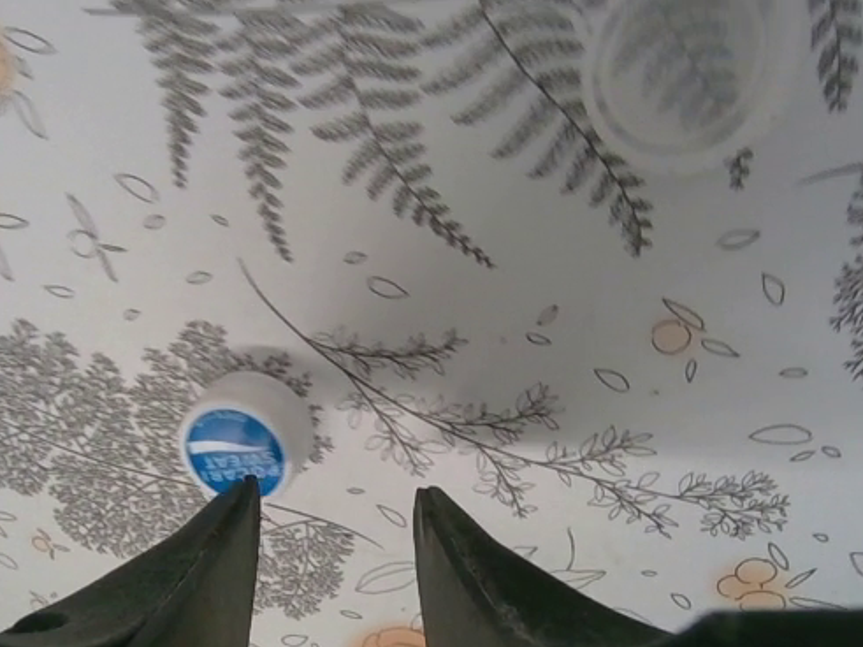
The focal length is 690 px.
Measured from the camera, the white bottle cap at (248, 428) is 15.6cm away.
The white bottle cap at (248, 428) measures 2.8cm across.
